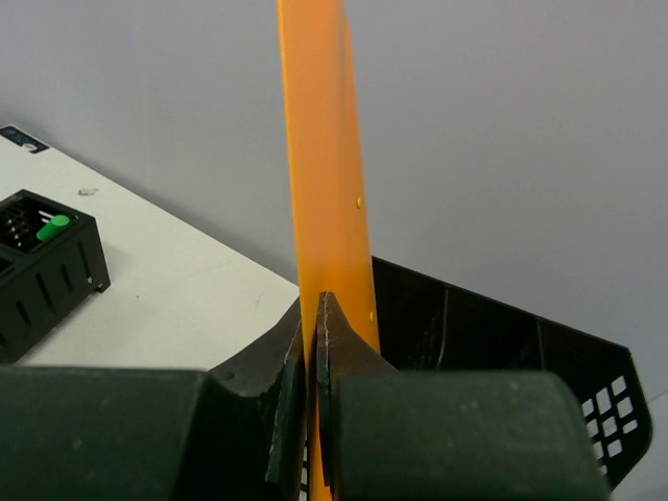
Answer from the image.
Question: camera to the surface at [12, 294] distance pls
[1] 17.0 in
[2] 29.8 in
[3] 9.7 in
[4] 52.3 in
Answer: 1

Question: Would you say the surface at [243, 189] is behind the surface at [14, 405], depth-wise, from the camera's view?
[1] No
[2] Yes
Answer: 2

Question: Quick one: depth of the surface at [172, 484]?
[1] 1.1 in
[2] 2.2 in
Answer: 1

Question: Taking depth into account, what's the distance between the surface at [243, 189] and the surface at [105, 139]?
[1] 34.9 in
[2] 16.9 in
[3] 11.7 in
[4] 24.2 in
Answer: 3

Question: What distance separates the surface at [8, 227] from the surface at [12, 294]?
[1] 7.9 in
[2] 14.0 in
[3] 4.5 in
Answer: 3

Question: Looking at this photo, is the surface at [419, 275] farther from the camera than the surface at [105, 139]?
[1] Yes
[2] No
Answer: 2

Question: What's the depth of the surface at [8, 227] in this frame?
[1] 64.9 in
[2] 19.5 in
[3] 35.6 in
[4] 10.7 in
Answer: 2

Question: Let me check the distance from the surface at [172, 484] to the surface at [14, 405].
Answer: 0.6 in

